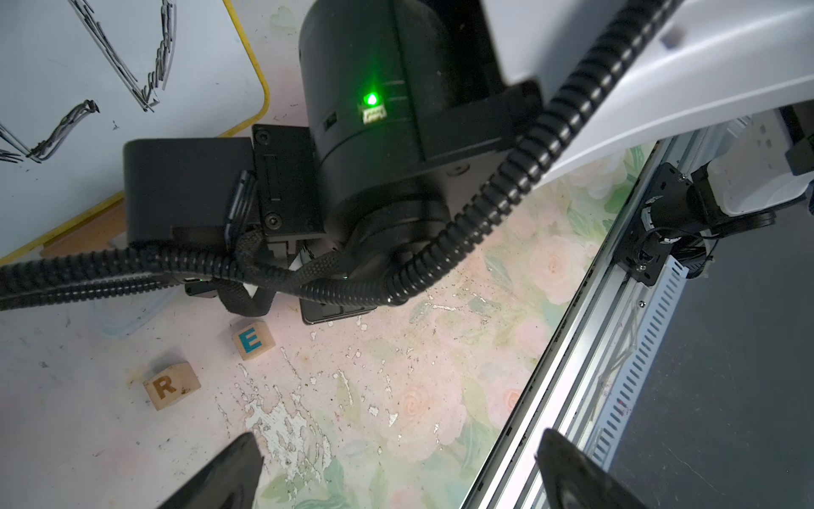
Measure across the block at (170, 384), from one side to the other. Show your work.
Real size ≈ 3.1 cm
Edges: (163, 370), (179, 399)
Apparent size = √((179 − 163)² + (399 − 370)²) = 33 px
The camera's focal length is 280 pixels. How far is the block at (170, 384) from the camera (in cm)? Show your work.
Depth = focal length × real size ÷ apparent size = 280 × 3.1 ÷ 33 = 26.3 cm
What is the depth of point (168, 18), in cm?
22.9
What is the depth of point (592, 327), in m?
0.399
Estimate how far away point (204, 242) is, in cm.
12.0
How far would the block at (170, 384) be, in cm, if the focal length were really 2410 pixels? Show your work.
Depth = focal length × real size ÷ apparent size = 2410 × 3.1 ÷ 33 = 226.4 cm
